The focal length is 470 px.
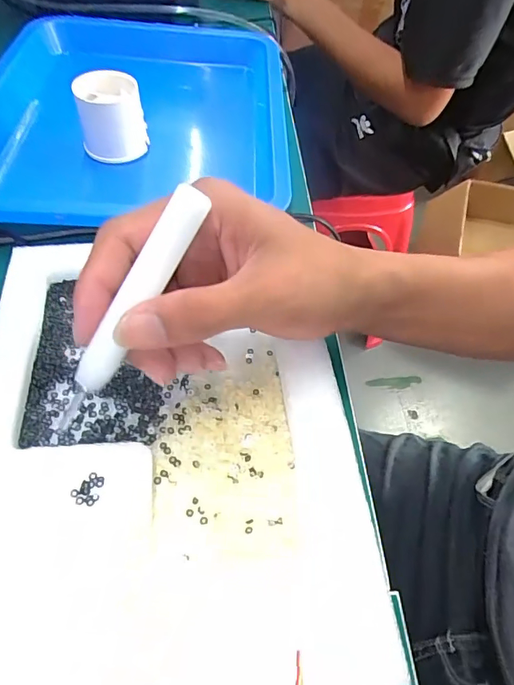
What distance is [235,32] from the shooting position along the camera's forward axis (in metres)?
0.517

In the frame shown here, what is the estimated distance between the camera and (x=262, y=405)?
256 millimetres

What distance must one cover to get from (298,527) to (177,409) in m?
0.087

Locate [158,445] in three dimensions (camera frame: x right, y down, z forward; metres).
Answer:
(-0.051, 0.053, 0.239)

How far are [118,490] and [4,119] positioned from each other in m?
0.573

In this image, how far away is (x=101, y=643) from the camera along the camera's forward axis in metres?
0.183

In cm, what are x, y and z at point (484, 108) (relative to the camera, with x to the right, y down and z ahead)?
(36.4, -37.5, 74.6)

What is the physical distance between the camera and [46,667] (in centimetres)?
17.5

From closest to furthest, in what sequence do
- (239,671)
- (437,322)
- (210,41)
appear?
(239,671), (437,322), (210,41)

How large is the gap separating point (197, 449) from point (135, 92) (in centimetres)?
30.8

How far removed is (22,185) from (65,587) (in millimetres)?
636

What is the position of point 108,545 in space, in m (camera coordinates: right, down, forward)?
(-0.066, 0.091, 0.208)

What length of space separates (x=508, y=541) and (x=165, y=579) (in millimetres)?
284

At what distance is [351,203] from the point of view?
872 millimetres

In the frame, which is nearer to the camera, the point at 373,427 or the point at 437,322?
the point at 437,322

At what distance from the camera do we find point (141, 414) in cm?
25.1

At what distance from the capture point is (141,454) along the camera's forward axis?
0.736 ft

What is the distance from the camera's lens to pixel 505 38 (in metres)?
0.619

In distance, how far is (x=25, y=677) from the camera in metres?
0.172

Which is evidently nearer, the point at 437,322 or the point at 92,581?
the point at 92,581

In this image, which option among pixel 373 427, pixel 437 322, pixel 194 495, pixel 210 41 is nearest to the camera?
pixel 194 495

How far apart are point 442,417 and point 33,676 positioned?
109.0 centimetres

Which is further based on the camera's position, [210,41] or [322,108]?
[322,108]
